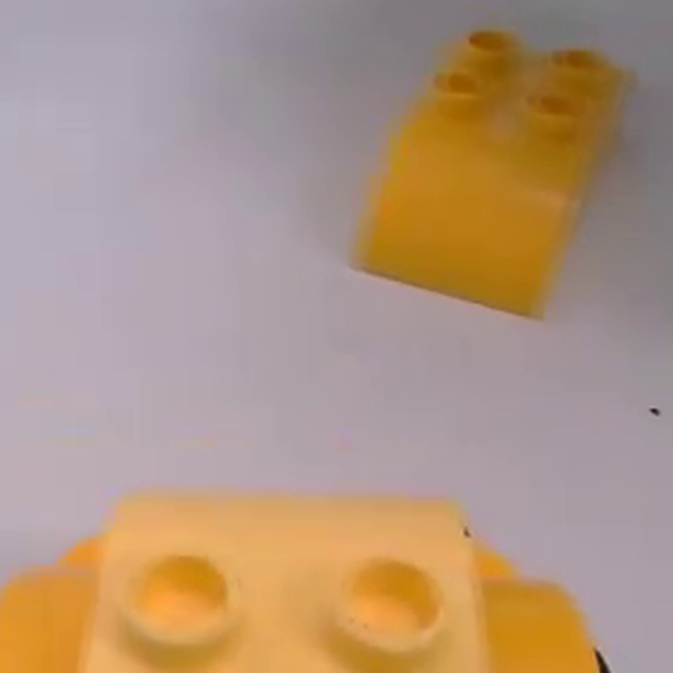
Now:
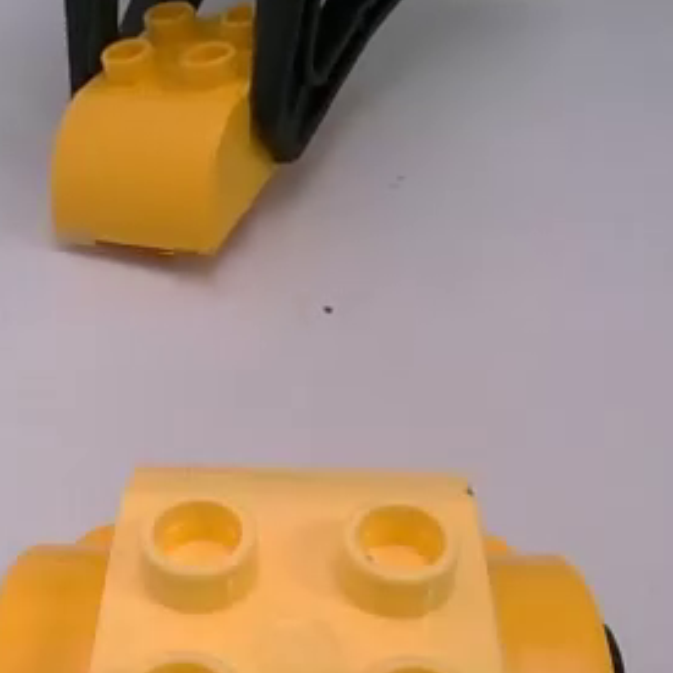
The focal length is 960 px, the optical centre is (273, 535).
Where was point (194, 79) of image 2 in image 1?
[536, 133]
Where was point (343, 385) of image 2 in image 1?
[658, 515]
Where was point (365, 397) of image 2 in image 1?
out of view
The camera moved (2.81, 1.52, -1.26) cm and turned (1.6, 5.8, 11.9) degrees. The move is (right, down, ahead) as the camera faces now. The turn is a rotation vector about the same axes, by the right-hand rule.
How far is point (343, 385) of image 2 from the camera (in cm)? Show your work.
In image 1: (658, 515)
Lens distortion: small
Without the rotation = (658, 515) rotated by (-1.6, -5.8, -11.9) degrees = (540, 476)
Shift in x = 540 - 343 = 197 px
Pixels from centre = 540 - 273 = 267 px
Depth = (focal length · move right - pixels from centre · move ahead) / shift = (960 · 2.81 - 267 · (-1.26)) / 197 = (2697.6 - (-336.42)) / 197 = 3034.02 / 197 = 15.4 cm
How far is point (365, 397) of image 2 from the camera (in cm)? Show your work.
In image 1: out of view, so can't triangulate
Depth by eye ≈ 15.0 cm
